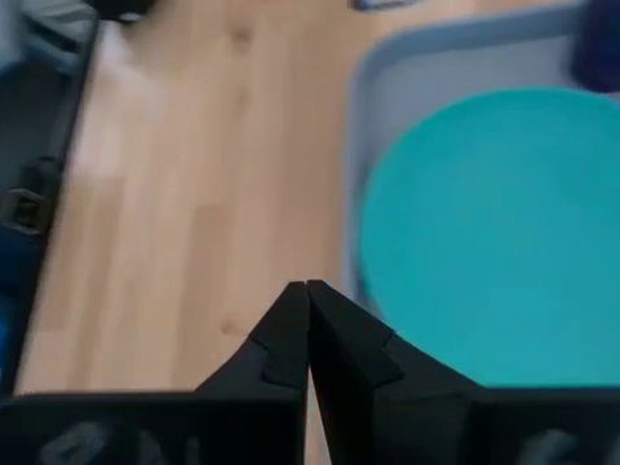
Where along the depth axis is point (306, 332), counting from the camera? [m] 0.08 meters or so.
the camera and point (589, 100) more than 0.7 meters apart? no
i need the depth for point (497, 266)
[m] About 0.34 meters from the camera.
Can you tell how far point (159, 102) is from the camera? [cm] 49 centimeters, roughly.
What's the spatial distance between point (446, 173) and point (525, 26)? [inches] Straight line: 6 inches.
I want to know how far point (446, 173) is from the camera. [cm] Looks like 37 centimeters.
